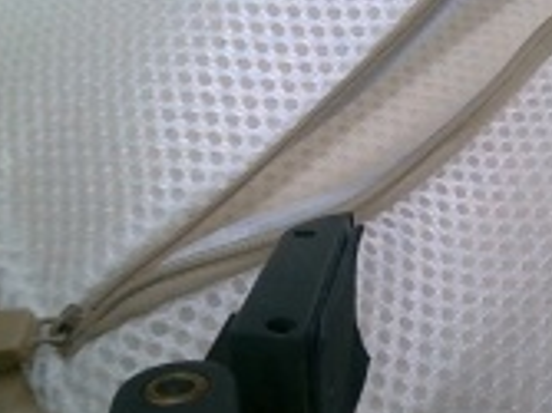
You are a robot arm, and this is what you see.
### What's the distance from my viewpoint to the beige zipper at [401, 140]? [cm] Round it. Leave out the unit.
15

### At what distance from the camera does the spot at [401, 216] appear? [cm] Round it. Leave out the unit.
14

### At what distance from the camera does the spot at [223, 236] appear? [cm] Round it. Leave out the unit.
14

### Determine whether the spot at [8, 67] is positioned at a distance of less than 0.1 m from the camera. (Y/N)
N

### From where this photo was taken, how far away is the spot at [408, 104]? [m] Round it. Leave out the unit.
0.16

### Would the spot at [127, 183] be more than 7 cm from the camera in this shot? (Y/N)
Y

